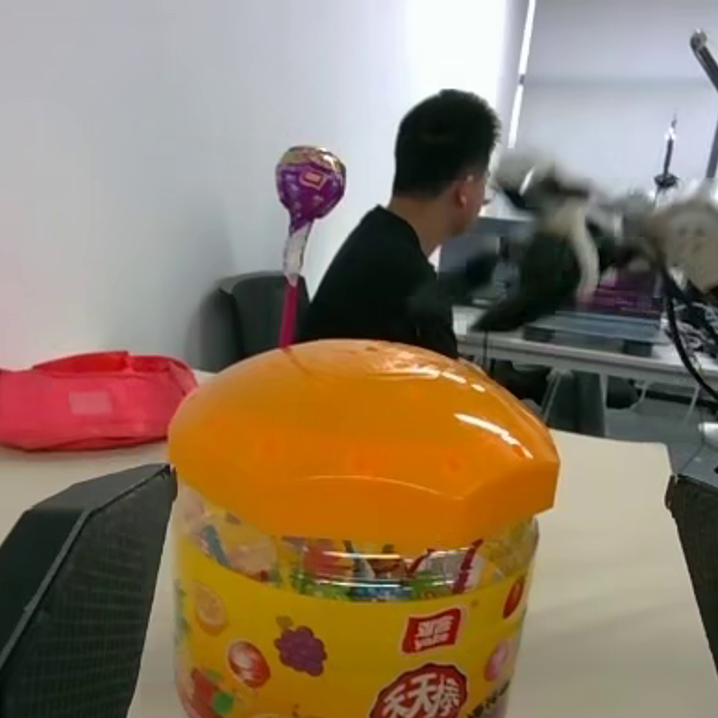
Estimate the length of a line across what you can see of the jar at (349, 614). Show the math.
Physical span ~ 12.0 cm
Edge pixels: (176, 614), (524, 614)
Apparent span = 524 - 176 = 348 px
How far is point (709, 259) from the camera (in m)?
0.445
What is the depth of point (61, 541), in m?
0.070
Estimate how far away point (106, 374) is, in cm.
93.9
